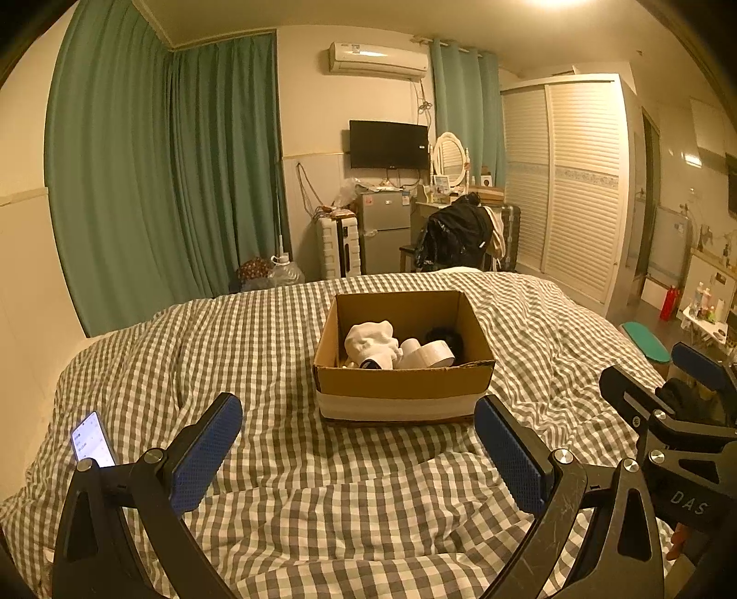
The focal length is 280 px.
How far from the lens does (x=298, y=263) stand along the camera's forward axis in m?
2.45

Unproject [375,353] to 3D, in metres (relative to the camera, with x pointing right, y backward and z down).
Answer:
(0.025, -0.382, 0.051)

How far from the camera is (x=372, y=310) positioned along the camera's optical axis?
1.579ft

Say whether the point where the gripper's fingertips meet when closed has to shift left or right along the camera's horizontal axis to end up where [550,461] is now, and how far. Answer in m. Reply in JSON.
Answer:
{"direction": "right", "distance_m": 0.058}

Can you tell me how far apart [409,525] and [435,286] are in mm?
596

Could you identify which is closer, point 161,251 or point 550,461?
point 550,461

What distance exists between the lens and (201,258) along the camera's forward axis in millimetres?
2150

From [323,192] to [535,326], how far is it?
2120 mm

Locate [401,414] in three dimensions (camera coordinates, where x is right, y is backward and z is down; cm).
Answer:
(5.6, -34.3, 12.6)

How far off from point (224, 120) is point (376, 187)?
146.6 centimetres

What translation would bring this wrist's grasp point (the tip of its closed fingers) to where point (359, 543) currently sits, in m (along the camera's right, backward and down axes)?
(0.003, -0.079, 0.184)

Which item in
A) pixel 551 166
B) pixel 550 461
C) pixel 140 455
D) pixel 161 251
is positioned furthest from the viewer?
pixel 551 166

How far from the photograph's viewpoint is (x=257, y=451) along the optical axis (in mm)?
330

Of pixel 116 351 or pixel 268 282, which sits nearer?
pixel 116 351

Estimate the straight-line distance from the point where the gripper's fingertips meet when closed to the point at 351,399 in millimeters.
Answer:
215

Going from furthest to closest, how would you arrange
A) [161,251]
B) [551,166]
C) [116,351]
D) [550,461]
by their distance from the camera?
[551,166]
[161,251]
[116,351]
[550,461]

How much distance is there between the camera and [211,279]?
2.29 m

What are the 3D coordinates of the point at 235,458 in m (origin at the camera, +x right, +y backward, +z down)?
(-0.162, -0.318, 0.189)

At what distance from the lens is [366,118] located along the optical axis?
2.04 metres

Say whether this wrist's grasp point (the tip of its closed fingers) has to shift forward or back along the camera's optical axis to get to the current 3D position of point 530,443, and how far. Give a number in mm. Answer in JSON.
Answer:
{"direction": "back", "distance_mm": 59}

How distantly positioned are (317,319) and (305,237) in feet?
6.33

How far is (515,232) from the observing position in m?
2.43

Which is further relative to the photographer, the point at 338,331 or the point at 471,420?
the point at 338,331

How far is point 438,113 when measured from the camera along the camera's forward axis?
2138mm

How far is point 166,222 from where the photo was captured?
1662 mm

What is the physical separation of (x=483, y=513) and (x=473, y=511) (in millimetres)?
23

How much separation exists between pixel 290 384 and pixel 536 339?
476mm
